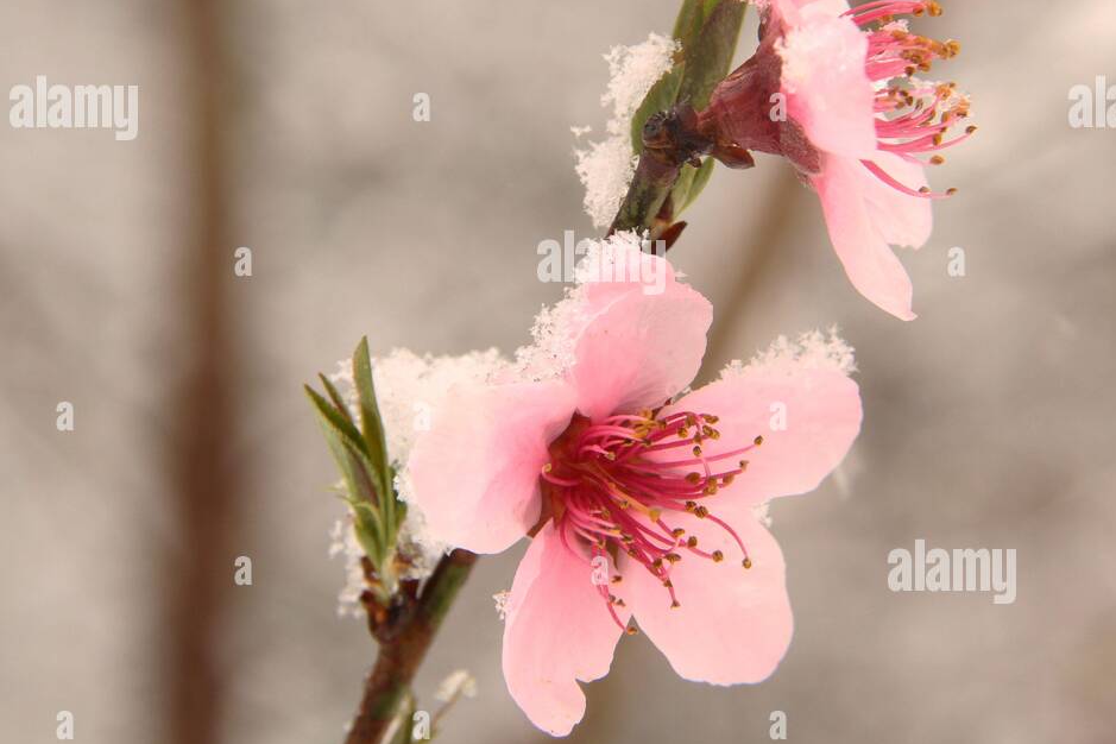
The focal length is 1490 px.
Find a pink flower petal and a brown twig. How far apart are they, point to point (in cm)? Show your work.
Pink flower petal: pixel (555, 634), depth ≈ 10.6 cm
Brown twig: pixel (399, 663), depth ≈ 11.2 cm
Gap across the image ≈ 1.2 cm
Depth gap = 11.2 - 10.6 = 0.6 cm
Straight-line distance = √(gap across the image² + depth gap²) = √(1.2² + 0.6²) = 1.3 cm
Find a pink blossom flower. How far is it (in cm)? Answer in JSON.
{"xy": [636, 489], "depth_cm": 11.4}
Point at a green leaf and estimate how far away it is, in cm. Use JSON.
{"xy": [376, 439], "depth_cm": 10.6}
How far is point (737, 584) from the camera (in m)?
0.111
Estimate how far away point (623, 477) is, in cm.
11.4
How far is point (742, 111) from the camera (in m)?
0.105
